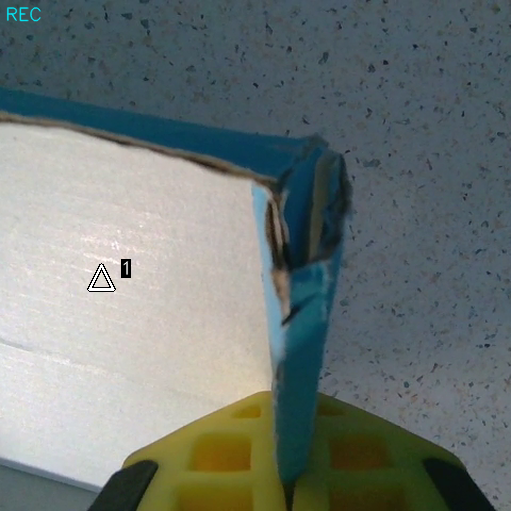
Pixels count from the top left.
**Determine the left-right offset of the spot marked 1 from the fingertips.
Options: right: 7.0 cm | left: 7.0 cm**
left: 7.0 cm

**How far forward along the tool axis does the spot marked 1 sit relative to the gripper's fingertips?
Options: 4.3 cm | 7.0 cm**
7.0 cm

